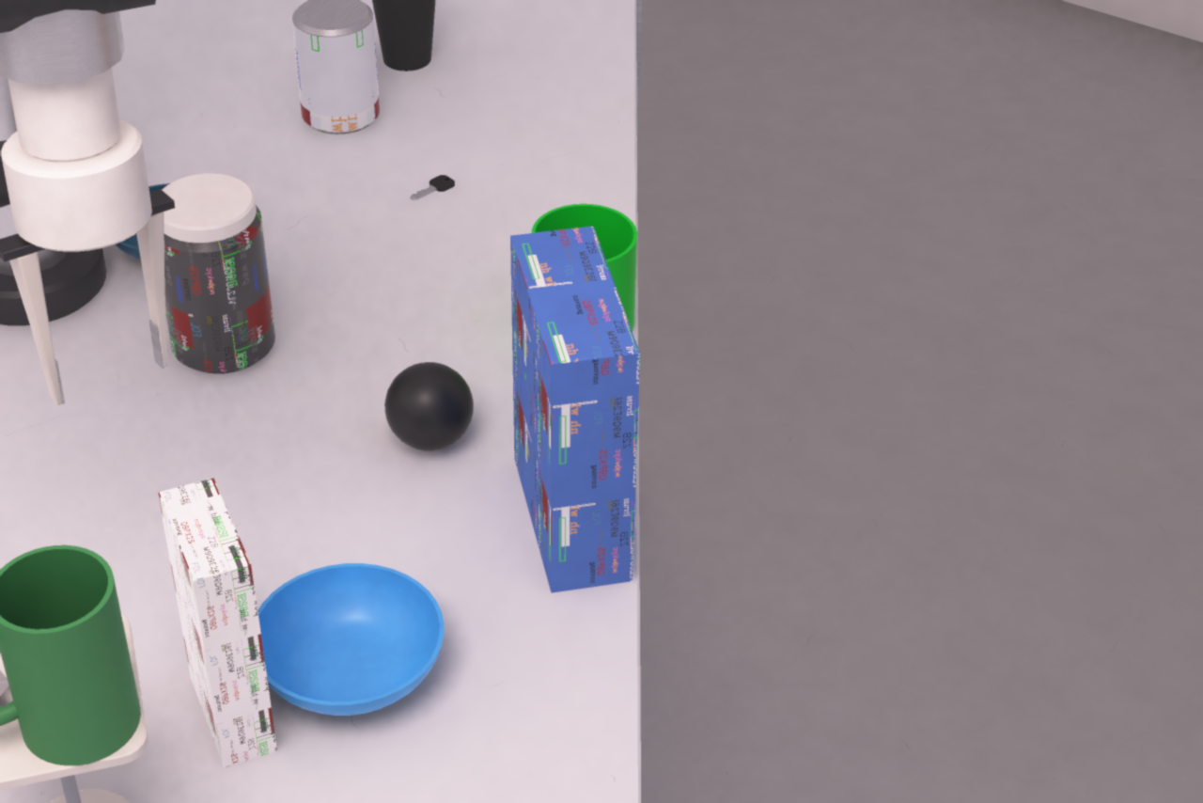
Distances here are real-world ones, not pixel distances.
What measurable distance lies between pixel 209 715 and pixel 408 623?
152mm

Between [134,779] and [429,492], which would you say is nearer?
[134,779]

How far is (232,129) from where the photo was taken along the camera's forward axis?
1.84 m

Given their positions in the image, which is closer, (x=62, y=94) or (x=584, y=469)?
(x=62, y=94)

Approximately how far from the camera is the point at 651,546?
255.5cm

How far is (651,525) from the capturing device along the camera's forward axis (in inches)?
101.81

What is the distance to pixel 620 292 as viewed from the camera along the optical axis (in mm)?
1569

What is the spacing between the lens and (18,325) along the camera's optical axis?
1608 mm

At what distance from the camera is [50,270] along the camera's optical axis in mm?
1610

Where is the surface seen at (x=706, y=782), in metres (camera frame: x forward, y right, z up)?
(2.256, 0.121, -0.439)

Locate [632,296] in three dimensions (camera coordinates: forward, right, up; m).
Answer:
(1.591, 0.026, 0.085)

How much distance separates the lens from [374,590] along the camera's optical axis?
135.1cm

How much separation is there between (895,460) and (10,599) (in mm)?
1783

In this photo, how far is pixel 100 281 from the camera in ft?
5.38

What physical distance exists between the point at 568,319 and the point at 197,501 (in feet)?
0.88

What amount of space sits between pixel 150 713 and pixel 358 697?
0.448 feet

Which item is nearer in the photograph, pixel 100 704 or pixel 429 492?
pixel 100 704
